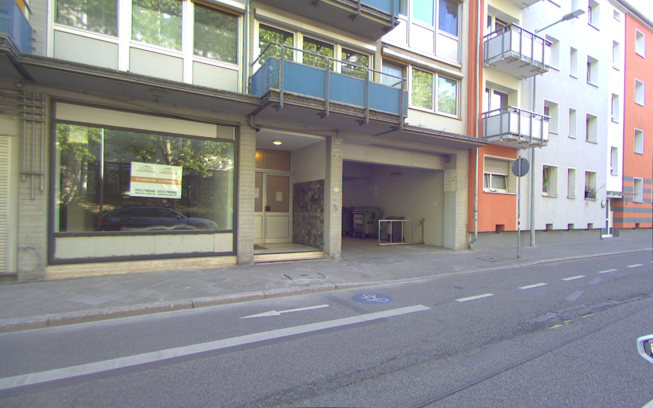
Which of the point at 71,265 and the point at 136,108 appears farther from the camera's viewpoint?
the point at 136,108

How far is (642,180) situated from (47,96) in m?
28.2

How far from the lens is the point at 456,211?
39.8 ft

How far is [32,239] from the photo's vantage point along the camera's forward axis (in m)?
6.23

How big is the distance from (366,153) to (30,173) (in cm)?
819

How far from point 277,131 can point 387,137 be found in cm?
353

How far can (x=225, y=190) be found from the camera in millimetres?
8672

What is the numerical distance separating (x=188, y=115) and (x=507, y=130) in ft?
33.3

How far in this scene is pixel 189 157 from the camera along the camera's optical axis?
37.4ft

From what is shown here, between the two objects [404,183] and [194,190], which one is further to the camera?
[404,183]

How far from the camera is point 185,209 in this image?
1670 centimetres

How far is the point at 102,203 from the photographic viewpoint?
724 inches

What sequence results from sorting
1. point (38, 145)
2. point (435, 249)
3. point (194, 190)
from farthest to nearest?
point (194, 190) > point (435, 249) > point (38, 145)

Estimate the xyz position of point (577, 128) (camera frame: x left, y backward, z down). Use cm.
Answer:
(-1209, -1630, -365)

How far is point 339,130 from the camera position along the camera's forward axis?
9597 mm

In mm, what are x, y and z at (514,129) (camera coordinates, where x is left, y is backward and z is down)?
(-6571, -11846, -2609)

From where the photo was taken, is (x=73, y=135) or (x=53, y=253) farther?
(x=73, y=135)

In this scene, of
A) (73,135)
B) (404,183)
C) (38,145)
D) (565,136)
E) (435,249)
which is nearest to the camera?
(38,145)

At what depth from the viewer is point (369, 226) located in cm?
1534

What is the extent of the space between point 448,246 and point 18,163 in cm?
1185

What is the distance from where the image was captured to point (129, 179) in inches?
278

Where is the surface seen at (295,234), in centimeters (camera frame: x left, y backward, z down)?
(116, -1150, 91)

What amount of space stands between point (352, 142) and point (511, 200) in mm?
7508
